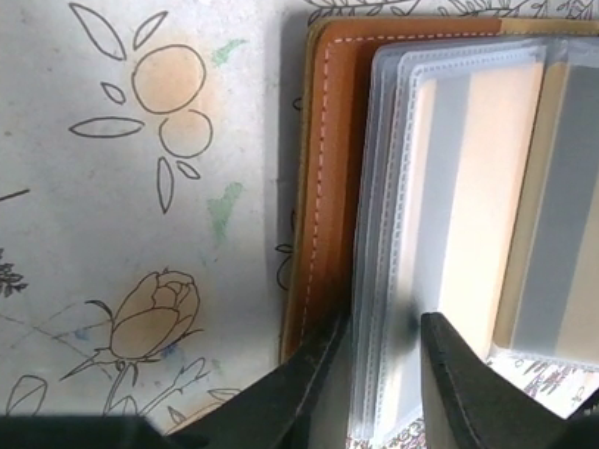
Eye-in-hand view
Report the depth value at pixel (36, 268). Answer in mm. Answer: 108 mm
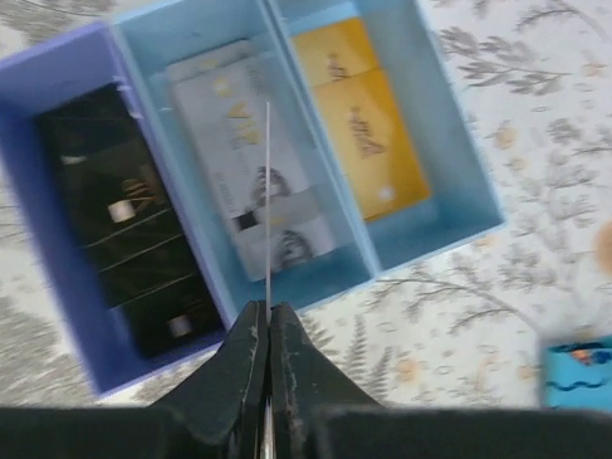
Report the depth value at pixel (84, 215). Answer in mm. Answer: 300 mm
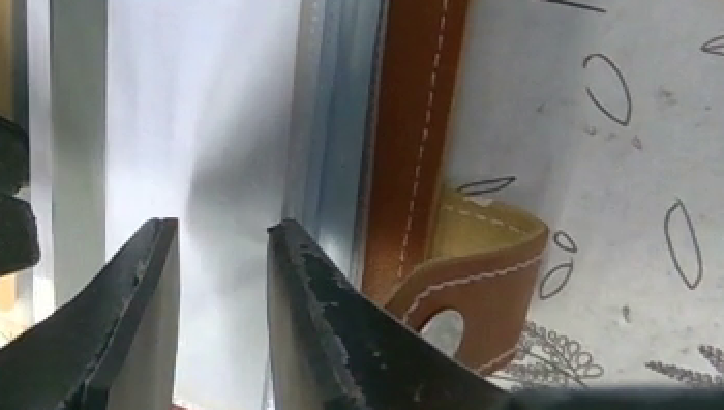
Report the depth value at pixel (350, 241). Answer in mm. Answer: 149 mm
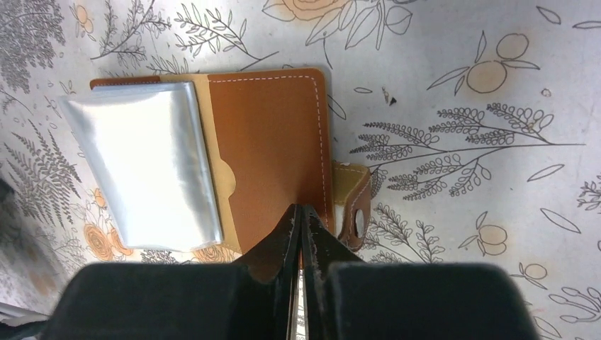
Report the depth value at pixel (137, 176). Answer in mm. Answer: 183 mm
